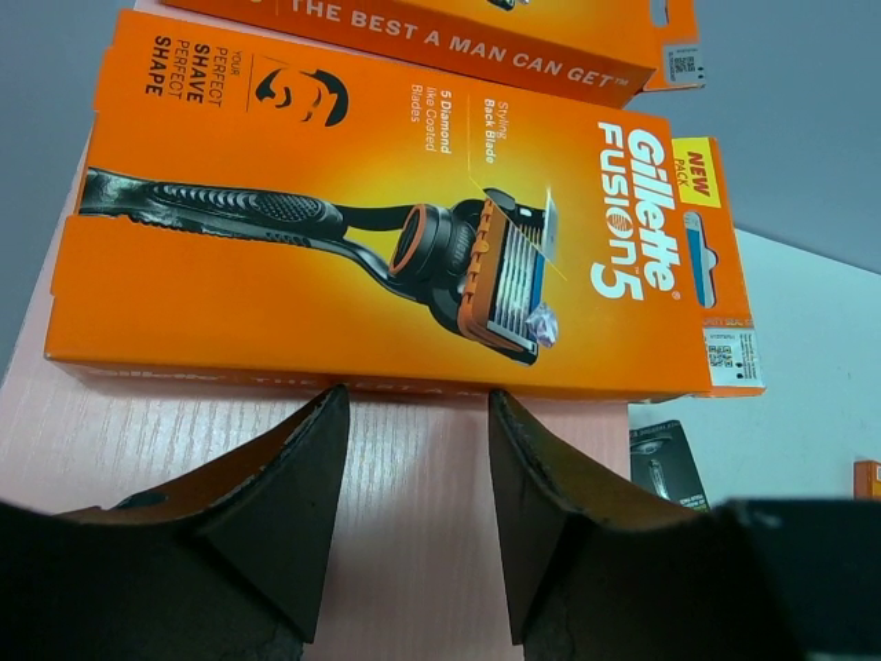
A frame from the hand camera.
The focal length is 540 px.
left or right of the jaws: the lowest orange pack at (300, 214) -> left
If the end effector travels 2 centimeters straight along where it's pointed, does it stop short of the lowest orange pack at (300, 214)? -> yes
